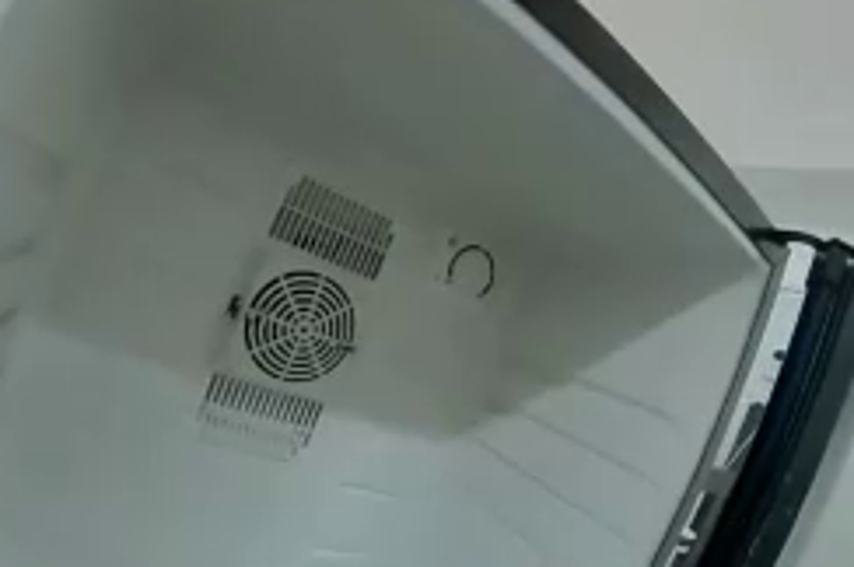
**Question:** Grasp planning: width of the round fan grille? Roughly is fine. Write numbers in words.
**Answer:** Eighty-five millimetres.

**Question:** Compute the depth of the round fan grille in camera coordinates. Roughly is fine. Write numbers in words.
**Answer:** Three hundred eighty-nine millimetres.

